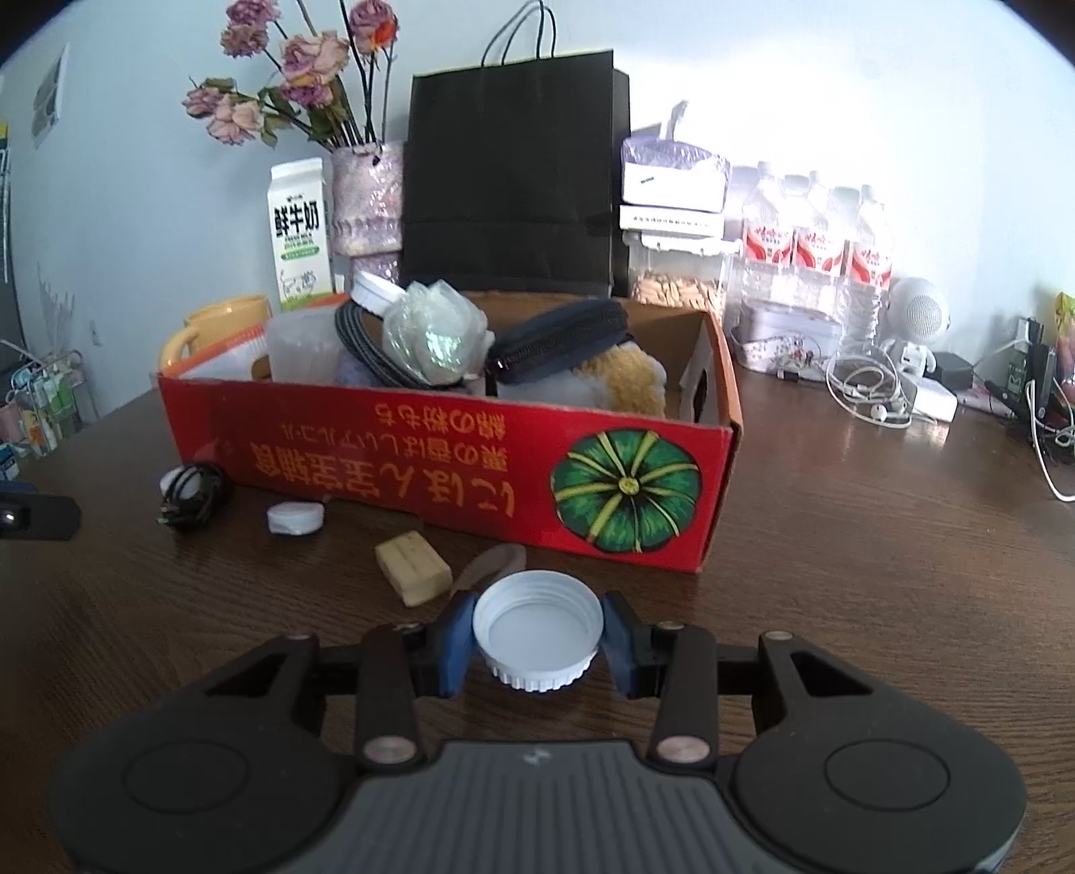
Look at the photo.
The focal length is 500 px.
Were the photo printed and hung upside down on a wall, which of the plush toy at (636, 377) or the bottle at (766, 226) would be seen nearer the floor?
The bottle.
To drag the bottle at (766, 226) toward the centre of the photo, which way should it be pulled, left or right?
Left.
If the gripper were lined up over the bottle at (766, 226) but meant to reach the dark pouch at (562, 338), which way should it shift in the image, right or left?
Left.
